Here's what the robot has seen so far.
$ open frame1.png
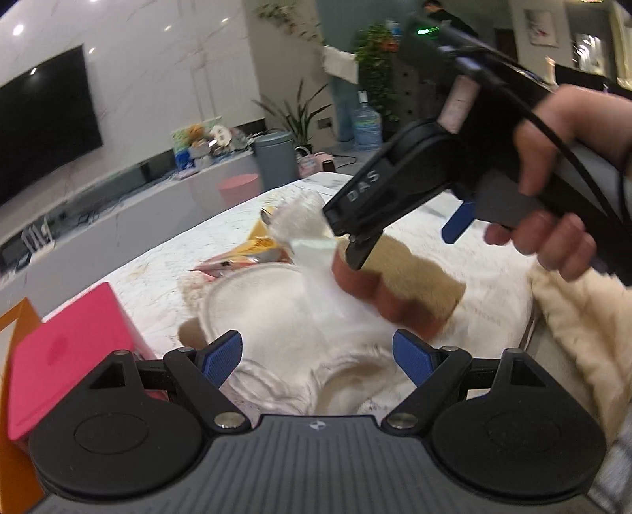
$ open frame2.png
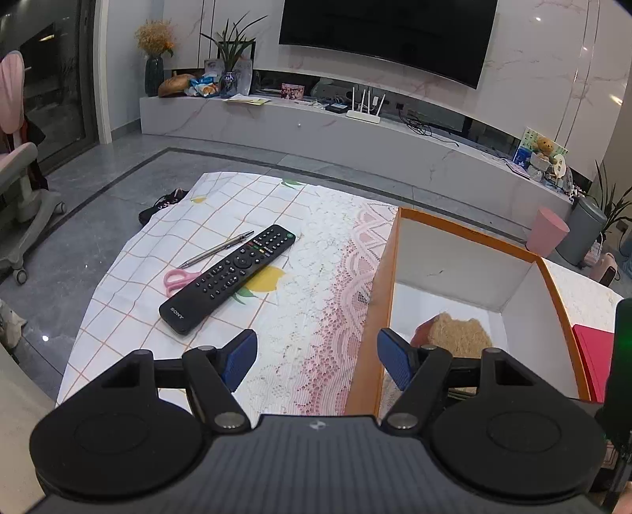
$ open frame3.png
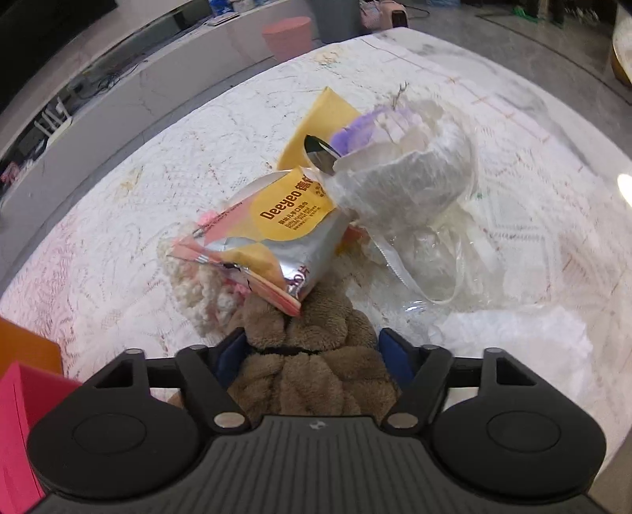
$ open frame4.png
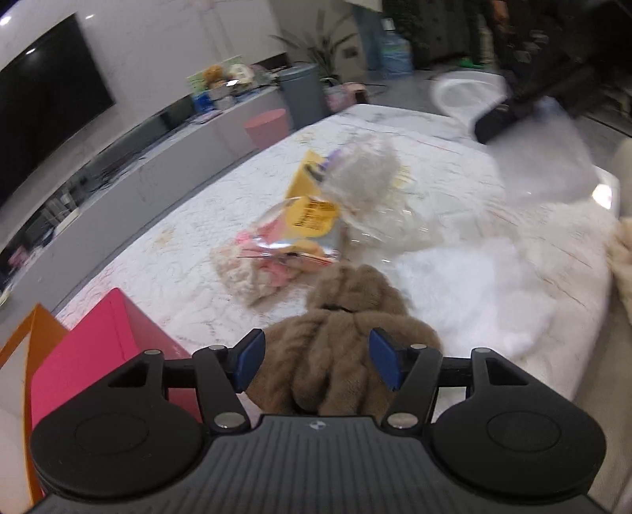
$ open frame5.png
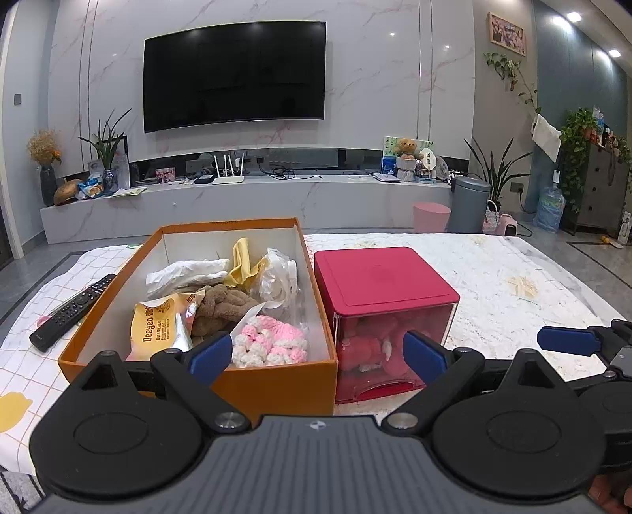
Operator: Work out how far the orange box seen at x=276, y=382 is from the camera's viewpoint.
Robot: about 0.5 ft
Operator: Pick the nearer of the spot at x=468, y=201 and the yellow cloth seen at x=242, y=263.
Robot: the yellow cloth seen at x=242, y=263
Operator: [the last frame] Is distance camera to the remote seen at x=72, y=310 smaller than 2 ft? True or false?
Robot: true
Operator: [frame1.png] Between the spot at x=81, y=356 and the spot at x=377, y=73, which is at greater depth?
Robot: the spot at x=377, y=73
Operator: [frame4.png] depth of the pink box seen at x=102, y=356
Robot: about 0.4 ft
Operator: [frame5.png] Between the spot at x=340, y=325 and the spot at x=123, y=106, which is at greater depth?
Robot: the spot at x=123, y=106
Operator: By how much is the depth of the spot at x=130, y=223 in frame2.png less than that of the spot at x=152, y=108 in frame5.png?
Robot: 1.4 ft
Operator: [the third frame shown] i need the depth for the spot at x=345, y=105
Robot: about 0.6 ft
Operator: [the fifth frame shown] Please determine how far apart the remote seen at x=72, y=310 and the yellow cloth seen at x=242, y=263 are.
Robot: about 1.0 ft
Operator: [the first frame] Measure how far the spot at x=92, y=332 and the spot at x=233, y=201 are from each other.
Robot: about 4.6 ft
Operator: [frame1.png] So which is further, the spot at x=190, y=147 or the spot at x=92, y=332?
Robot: the spot at x=190, y=147
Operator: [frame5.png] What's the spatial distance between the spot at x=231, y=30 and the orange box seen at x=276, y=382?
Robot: about 6.3 ft
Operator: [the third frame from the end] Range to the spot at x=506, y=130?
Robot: about 0.7 ft
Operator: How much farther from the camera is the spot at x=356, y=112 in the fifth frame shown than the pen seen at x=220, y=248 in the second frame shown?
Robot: 4.4 ft
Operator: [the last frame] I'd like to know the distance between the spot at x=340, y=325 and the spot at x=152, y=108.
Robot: about 6.3 ft
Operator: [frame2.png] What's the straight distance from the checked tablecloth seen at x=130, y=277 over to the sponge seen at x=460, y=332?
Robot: about 1.2 ft
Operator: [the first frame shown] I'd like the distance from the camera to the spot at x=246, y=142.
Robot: about 6.1 ft
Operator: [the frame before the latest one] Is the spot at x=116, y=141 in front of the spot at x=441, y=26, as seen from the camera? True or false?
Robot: true
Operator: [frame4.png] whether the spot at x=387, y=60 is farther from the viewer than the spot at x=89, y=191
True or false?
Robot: true
